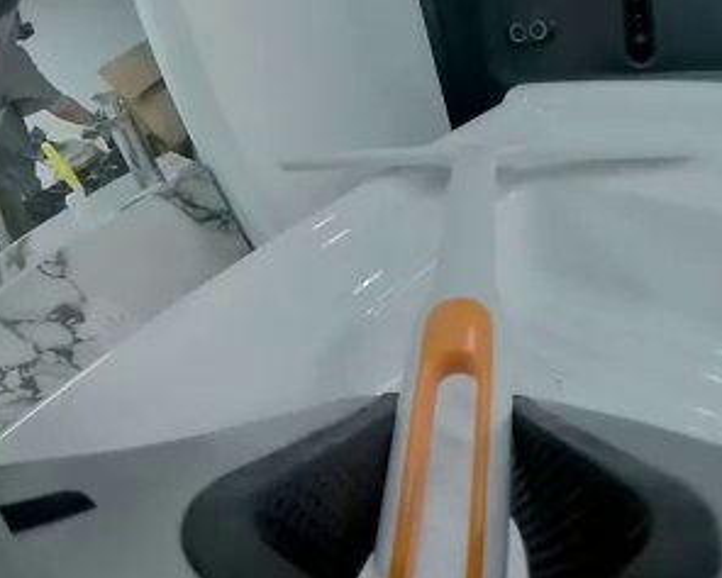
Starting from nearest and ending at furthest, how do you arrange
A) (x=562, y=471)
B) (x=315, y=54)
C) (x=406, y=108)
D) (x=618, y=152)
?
(x=562, y=471), (x=618, y=152), (x=315, y=54), (x=406, y=108)

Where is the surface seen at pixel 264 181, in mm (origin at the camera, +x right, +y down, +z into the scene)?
(-84, -89, 308)

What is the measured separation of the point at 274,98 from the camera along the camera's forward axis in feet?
0.932

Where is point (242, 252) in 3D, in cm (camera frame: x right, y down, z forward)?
(-15.5, -4.5, 48.4)

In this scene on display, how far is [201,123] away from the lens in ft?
1.134

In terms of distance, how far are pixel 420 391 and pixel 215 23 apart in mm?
293

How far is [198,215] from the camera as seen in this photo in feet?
1.434

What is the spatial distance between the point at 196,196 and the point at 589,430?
0.453 meters

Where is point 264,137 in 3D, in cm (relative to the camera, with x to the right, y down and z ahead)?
(-8.4, -12.3, 29.3)

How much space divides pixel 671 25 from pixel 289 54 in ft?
1.111

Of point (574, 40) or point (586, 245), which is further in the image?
point (574, 40)

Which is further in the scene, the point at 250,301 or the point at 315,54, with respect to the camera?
the point at 315,54

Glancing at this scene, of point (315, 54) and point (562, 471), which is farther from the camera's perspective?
point (315, 54)

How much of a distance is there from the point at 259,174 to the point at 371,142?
118 mm

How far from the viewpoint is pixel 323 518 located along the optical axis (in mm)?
88

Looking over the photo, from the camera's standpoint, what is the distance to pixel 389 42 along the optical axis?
32.0 cm

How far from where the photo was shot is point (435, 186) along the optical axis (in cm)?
19.3

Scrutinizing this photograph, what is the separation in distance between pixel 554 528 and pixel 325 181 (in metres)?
0.313

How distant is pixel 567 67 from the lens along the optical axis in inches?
11.27

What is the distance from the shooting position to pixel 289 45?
0.893ft

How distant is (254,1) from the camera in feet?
0.797

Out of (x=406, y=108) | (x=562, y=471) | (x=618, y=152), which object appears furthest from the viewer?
(x=406, y=108)

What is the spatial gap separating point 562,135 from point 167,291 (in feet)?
1.480
